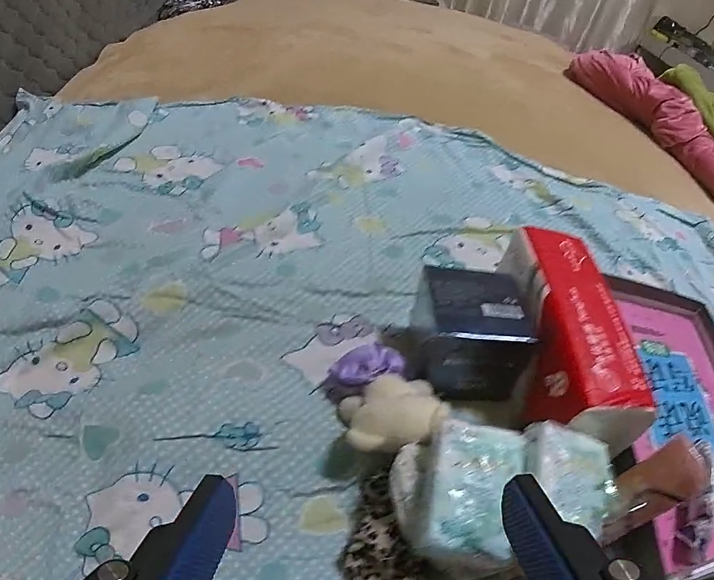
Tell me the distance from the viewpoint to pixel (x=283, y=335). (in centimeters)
approximately 33.0 centimeters
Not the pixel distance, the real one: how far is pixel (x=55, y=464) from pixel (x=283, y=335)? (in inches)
approximately 7.5 inches
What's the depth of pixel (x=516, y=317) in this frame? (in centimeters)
approximately 29.7 centimeters
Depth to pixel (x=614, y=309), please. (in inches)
approximately 11.5 inches
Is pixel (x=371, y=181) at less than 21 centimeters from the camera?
no
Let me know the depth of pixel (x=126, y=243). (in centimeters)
approximately 36.6 centimeters
